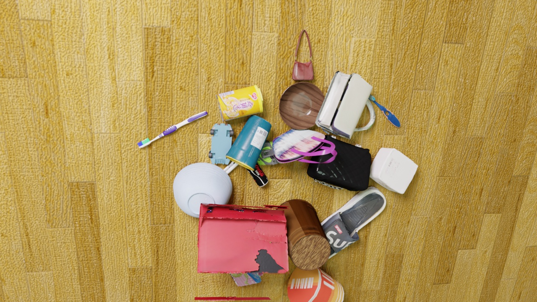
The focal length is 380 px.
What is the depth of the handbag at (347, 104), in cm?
97.4
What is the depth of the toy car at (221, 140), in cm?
96.4
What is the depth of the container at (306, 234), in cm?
100.6
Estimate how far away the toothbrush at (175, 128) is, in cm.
93.9
